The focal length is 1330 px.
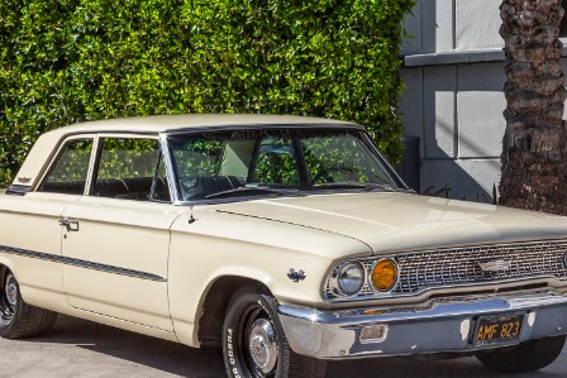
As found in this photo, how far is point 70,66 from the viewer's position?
38.7ft

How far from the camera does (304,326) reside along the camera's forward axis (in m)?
6.20

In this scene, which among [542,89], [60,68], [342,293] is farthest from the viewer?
[60,68]

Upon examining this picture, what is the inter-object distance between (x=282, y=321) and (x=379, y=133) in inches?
185

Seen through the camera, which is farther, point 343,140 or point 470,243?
point 343,140

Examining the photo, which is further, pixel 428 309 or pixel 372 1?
pixel 372 1

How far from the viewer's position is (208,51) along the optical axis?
36.6 feet

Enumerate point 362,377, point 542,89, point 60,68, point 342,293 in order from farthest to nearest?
1. point 60,68
2. point 542,89
3. point 362,377
4. point 342,293

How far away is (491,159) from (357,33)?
2523mm

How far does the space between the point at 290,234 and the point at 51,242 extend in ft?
7.31

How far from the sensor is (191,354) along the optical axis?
8355 millimetres

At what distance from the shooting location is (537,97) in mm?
10024

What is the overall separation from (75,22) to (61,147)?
3392 millimetres

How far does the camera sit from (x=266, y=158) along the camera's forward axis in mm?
7757

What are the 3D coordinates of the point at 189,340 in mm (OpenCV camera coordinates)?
(-500, 805, 7027)

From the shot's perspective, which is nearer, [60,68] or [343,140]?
[343,140]

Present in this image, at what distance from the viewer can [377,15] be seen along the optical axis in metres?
10.6

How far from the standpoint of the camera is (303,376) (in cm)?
647

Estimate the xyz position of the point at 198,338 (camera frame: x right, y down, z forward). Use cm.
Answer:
(-45, 79, 700)

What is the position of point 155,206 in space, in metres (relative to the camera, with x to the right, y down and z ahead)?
(-0.72, 0.10, 7.40)

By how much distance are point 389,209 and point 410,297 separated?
2.66ft

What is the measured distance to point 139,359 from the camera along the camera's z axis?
8281 millimetres

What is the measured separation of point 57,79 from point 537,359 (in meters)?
5.78
